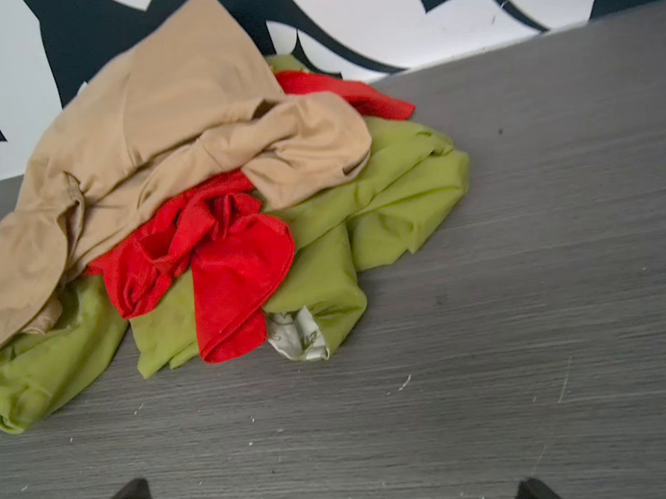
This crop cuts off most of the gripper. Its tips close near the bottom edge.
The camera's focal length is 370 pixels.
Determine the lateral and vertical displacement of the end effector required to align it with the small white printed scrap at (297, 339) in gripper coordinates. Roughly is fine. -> 3cm left, then 6cm down.
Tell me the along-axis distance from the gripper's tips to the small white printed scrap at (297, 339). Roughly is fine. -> 15cm.
